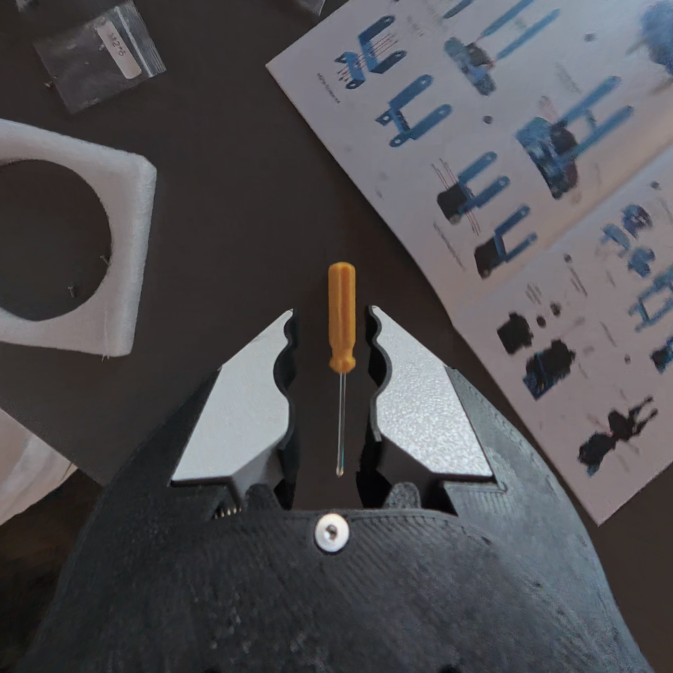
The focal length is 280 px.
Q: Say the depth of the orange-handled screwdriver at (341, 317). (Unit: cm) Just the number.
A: 17.9
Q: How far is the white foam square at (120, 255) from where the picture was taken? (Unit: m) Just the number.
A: 0.166
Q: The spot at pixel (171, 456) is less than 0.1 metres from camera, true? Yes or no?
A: Yes
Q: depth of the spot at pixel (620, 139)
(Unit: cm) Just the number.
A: 19.1
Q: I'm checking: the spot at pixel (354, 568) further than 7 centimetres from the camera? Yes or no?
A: No
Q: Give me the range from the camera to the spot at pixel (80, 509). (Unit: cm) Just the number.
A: 105.3
